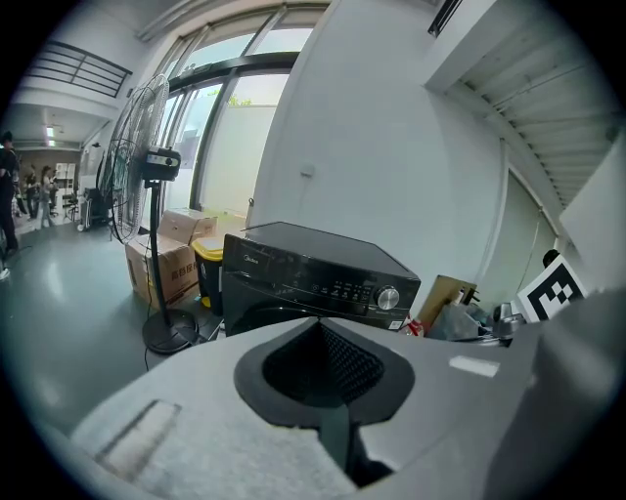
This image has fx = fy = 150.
Query: Based on this photo, what's the distance between the spot at x=437, y=262 and the spot at x=423, y=191?
Options: 24.2 inches | 15.1 inches
Result: 24.2 inches
Query: Give an estimate of the distance between the spot at x=284, y=196 and the spot at x=229, y=126.
Options: 5.0 inches | 45.7 inches | 10.4 inches | 21.8 inches
Result: 45.7 inches
Query: Which of these two is further from the camera: the spot at x=284, y=196, the spot at x=283, y=290?
Options: the spot at x=284, y=196 | the spot at x=283, y=290
Result: the spot at x=284, y=196
Query: Compare the depth of the spot at x=205, y=146 and the spot at x=437, y=262; which is closer to the camera?
Options: the spot at x=437, y=262 | the spot at x=205, y=146
Result: the spot at x=437, y=262
Query: between the spot at x=229, y=126 and the spot at x=423, y=191 which is further from camera
Options: the spot at x=423, y=191 | the spot at x=229, y=126
Result: the spot at x=229, y=126
Query: Kindly provide the distance between the spot at x=205, y=146 and the spot at x=443, y=249.
Options: 220.3 inches | 22.4 inches | 102.8 inches | 47.9 inches
Result: 102.8 inches
